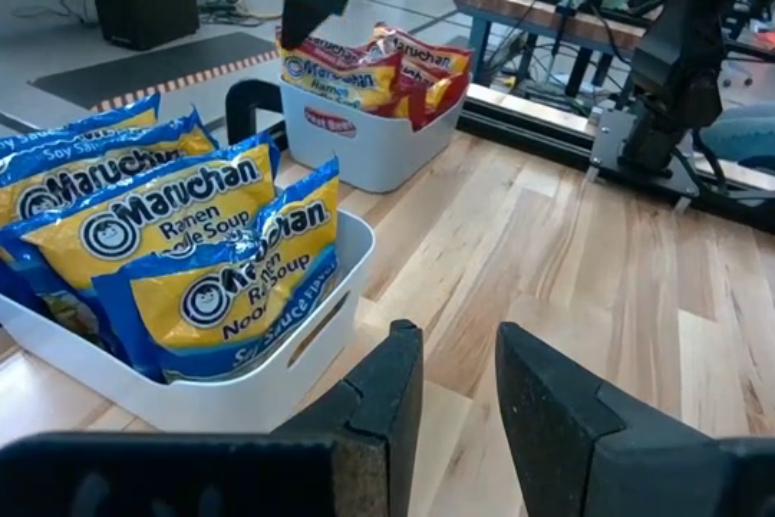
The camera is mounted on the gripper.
Input: Going to the red-and-yellow Maruchan noodle packet at (445, 58) after the blue Maruchan packet at (204, 308), would the gripper head left or right? Return JSON.
Output: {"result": "right"}
Input: After a horizontal flip of the picture, which one should I tell a viewer is the rightmost, the red-and-yellow Maruchan noodle packet at (445, 58) or the blue Maruchan packet at (204, 308)? Return JSON.
Output: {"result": "the blue Maruchan packet"}
Input: To touch the blue Maruchan packet at (204, 308), would the camera have to travel farther than the red-and-yellow Maruchan noodle packet at (445, 58) is from it? Return JSON.
Output: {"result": "no"}
Input: Towing the red-and-yellow Maruchan noodle packet at (445, 58) and the blue Maruchan packet at (204, 308) away from the lens together, is the red-and-yellow Maruchan noodle packet at (445, 58) the trailing one? Return JSON.
Output: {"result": "no"}
